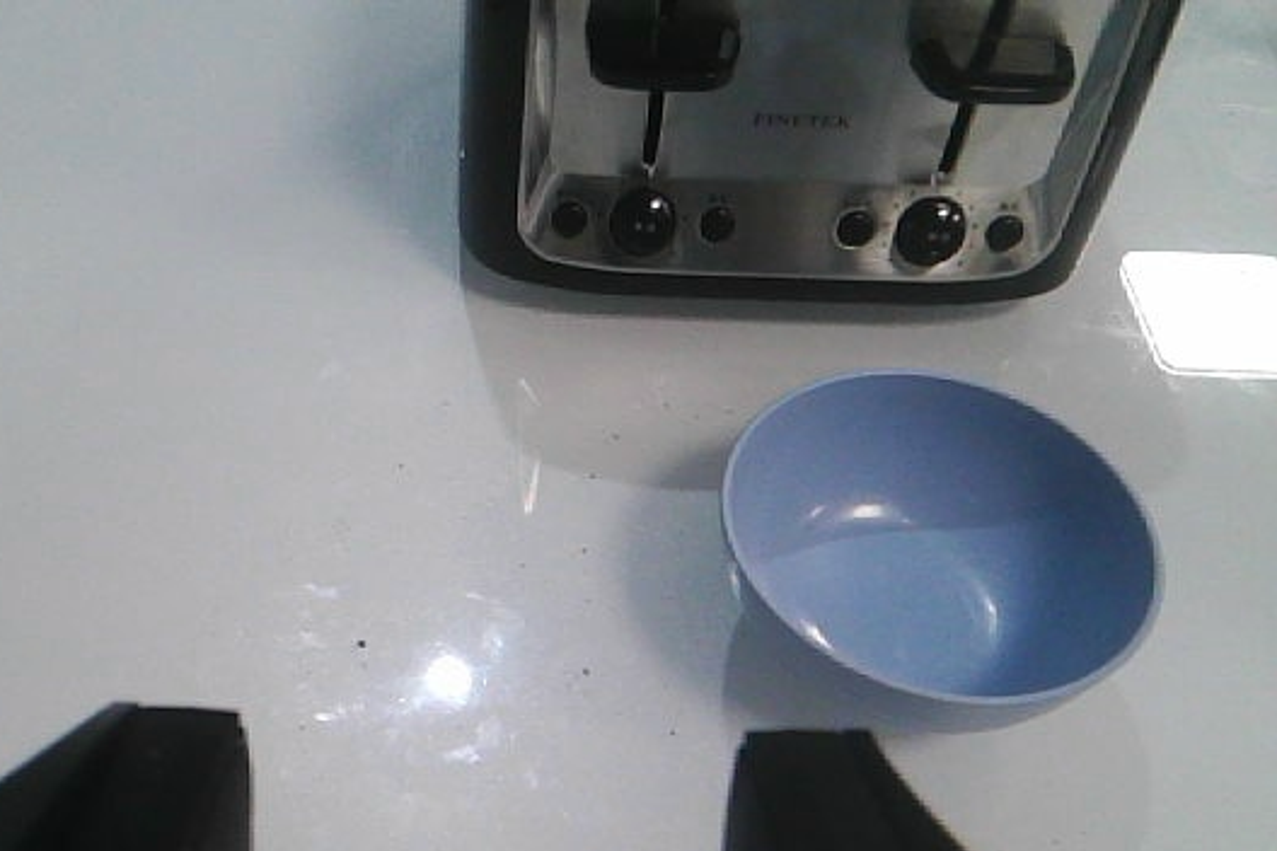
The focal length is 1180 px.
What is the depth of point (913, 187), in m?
0.472
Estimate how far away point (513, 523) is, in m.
0.445
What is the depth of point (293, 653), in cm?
40.8
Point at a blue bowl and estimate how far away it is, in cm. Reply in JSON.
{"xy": [927, 530], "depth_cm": 43.6}
